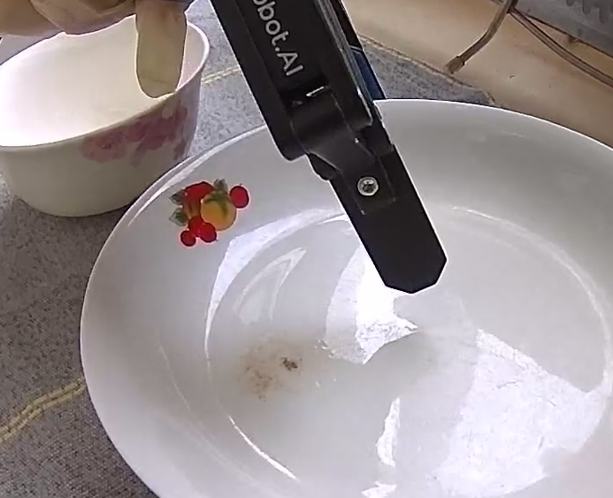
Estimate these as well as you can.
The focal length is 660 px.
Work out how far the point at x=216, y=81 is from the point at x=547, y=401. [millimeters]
They're about 267 mm apart.
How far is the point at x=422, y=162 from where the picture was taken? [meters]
That's 0.205 m.
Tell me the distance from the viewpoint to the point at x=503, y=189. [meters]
Its depth is about 0.197 m.
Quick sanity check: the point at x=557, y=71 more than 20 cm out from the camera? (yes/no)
Yes.
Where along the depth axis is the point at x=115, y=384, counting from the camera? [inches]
Close to 5.2 in.
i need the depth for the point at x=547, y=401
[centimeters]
15.2 cm or so.
